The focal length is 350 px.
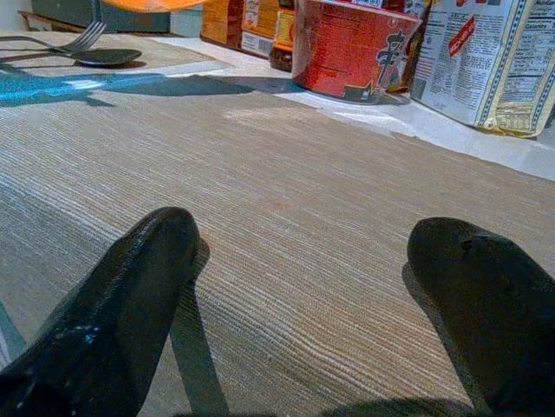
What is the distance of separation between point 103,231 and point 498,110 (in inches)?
13.85

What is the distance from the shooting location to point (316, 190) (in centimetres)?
15.6

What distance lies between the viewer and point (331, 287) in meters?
0.103

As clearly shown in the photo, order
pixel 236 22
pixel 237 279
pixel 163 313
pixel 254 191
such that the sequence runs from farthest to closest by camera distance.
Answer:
pixel 236 22
pixel 254 191
pixel 237 279
pixel 163 313

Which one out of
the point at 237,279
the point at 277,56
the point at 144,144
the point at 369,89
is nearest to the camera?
the point at 237,279

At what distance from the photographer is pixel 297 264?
11.0cm

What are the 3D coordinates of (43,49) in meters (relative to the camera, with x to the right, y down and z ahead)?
(-0.205, -0.135, 0.308)

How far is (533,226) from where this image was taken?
16.0 cm

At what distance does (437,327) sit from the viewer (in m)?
0.096

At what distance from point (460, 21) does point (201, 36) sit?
38.1 cm

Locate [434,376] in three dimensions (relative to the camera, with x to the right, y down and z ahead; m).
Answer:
(0.036, 0.040, 0.082)

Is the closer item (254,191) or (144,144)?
(254,191)

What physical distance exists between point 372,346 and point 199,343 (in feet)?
0.155

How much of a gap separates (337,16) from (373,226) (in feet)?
0.803

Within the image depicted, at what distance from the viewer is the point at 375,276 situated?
0.361 ft

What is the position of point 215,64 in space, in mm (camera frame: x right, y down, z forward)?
(-68, -153, 385)

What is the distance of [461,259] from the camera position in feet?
0.262

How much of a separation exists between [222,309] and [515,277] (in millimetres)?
67

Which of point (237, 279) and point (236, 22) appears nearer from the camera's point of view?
point (237, 279)

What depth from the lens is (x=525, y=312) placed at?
0.205ft

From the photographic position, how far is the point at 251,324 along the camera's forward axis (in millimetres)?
89

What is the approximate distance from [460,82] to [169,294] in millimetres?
364

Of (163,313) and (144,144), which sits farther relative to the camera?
(144,144)
